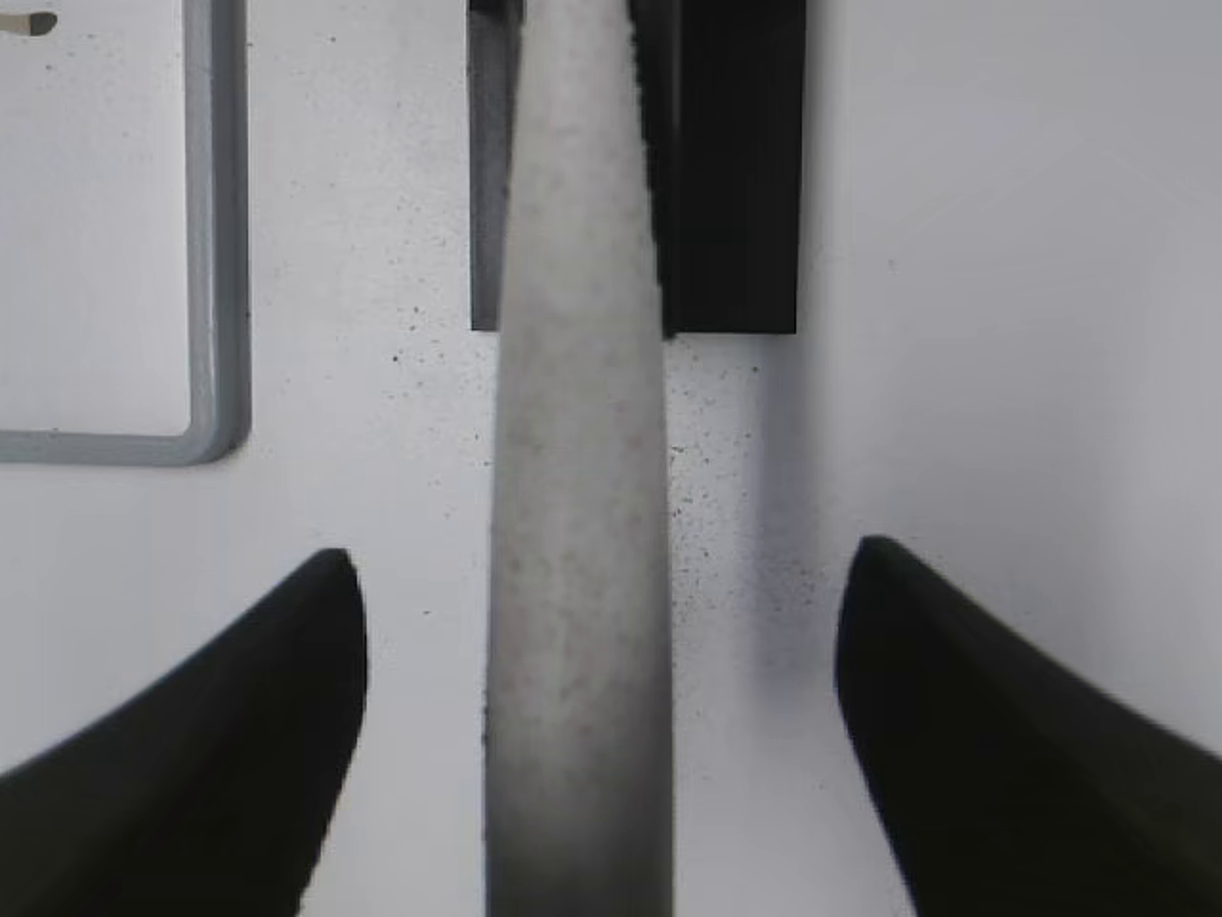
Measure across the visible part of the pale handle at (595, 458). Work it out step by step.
Actual size ≈ 1.7 cm
Opposite edges: (495, 458), (665, 458)
Apparent size = 665 − 495 = 170 px
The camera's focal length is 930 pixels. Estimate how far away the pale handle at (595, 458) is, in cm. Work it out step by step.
Depth = focal length × actual size / apparent size = 930 × 1.7 / 170 = 9.3 cm
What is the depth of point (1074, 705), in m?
0.081
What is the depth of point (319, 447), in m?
0.233
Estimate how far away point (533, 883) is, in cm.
8.9
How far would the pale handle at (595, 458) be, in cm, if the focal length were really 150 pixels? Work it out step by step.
Depth = focal length × actual size / apparent size = 150 × 1.7 / 170 = 1.5 cm
